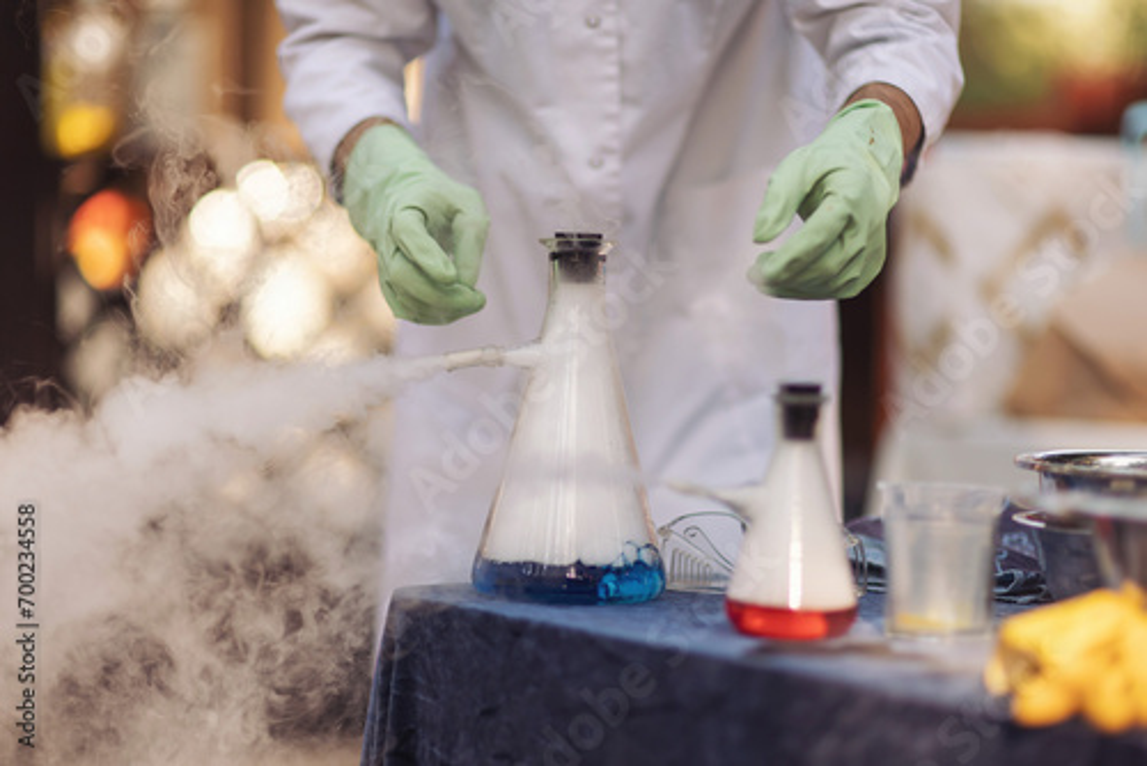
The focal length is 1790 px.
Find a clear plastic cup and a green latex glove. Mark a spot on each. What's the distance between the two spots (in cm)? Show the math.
Clear plastic cup: at (939, 558), depth ≈ 101.4 cm
Green latex glove: at (416, 228), depth ≈ 133.1 cm
Gap in the image plane ≈ 39.0 cm
Depth gap = 133.1 − 101.4 = 31.7 cm
Total distance = √(gap in the image plane² + depth gap²) = √(39.0² + 31.7²) = 50.3 cm
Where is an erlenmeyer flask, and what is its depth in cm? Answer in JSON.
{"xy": [574, 459], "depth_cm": 115.8}
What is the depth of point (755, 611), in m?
1.029
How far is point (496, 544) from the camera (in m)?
1.162
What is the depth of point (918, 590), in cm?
101.9
